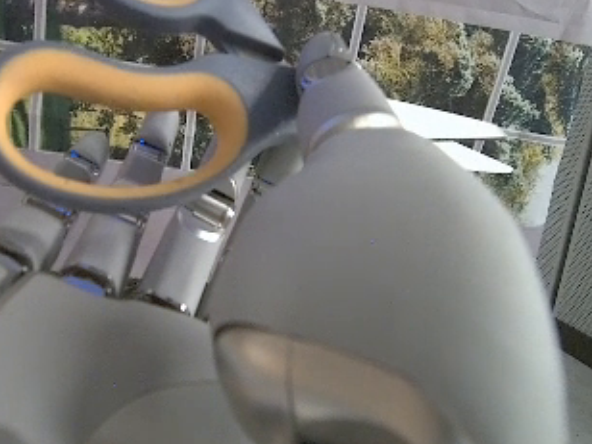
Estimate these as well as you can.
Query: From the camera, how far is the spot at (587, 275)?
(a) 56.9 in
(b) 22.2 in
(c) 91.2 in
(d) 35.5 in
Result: a
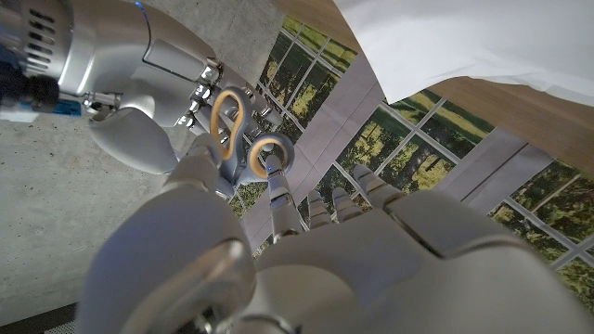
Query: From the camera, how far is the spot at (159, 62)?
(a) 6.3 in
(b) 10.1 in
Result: a
